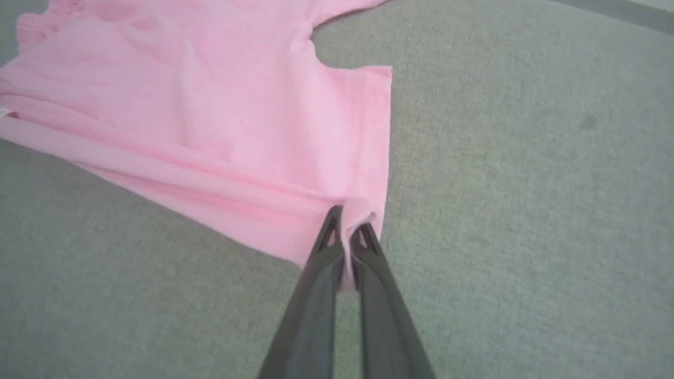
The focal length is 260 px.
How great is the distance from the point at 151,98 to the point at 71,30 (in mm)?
116

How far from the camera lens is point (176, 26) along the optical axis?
198 mm

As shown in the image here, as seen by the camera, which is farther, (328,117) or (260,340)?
(328,117)

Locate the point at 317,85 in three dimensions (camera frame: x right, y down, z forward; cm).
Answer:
(-1.2, -6.6, 16.6)

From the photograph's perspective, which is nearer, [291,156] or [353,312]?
[353,312]

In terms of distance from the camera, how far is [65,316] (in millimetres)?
140

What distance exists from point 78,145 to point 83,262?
7.6 centimetres

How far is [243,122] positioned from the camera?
0.533 feet

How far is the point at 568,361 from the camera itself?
0.377ft

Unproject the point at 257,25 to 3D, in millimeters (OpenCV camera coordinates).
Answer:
(-61, -128, 199)

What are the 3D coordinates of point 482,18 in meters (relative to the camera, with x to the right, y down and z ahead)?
(0.121, -0.141, 0.209)

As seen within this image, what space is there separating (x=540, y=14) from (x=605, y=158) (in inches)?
5.71

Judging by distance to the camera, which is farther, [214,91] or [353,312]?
[214,91]

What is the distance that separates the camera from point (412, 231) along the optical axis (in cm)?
14.0

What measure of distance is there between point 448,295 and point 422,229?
3.4 centimetres

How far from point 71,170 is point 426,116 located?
0.783 feet

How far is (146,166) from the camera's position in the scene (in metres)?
0.153

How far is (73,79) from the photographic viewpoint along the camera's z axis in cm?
18.3

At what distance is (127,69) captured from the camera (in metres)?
0.185

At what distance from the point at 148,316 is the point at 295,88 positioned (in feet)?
0.509

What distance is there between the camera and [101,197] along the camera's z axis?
160mm
